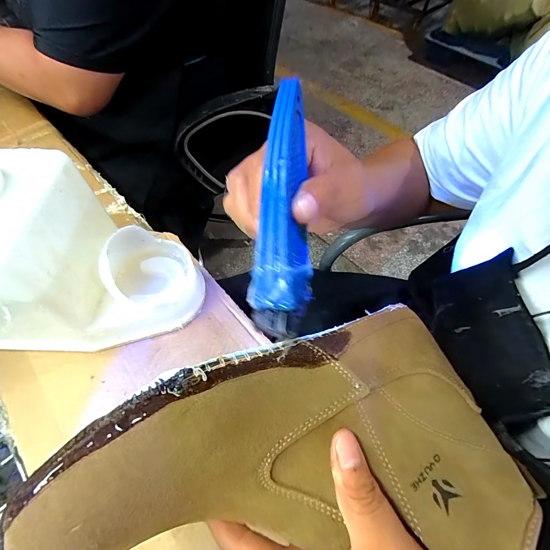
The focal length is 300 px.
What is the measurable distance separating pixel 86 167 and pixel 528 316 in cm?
58.3

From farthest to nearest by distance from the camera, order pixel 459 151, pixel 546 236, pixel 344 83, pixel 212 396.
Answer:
pixel 344 83 > pixel 459 151 > pixel 546 236 > pixel 212 396

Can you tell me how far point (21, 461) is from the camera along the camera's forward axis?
0.276 metres

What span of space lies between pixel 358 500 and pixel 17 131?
0.710 m

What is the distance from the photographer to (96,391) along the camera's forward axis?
0.306 meters

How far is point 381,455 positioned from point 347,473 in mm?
27

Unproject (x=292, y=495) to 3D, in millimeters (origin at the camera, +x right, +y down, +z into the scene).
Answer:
(9, 108, 147)

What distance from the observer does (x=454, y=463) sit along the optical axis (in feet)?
0.544

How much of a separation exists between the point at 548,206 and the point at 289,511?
0.263m

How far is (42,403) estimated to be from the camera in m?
0.299

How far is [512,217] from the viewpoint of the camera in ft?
0.776

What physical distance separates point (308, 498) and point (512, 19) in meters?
2.913

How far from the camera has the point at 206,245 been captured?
1.273 meters

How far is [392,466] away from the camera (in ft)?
0.522

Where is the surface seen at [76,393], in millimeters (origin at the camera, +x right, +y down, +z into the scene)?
(-200, 120, 304)

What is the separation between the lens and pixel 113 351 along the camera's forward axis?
32.4 centimetres

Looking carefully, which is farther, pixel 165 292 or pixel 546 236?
pixel 165 292

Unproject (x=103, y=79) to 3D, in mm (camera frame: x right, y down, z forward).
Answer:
(-274, -312, 480)

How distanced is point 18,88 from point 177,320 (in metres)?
0.475

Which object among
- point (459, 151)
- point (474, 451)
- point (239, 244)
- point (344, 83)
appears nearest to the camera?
point (474, 451)

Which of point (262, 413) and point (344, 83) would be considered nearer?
point (262, 413)

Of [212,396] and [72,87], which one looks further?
[72,87]

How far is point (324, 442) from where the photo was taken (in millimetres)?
153
